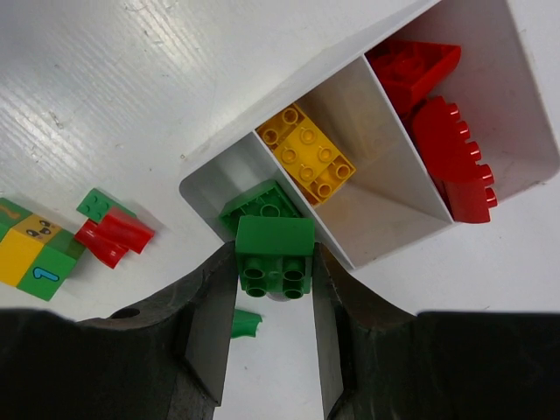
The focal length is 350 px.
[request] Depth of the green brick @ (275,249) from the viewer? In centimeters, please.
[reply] Approx. 13.4cm.
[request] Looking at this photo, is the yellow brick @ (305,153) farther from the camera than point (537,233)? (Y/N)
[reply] N.
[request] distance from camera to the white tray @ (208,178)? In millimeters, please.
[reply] Approx. 235mm.
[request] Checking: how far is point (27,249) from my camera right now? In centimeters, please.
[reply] Approx. 19.4cm.
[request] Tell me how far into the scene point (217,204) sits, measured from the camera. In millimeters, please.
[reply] Approx. 241mm.
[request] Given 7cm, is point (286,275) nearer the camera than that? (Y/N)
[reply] N.
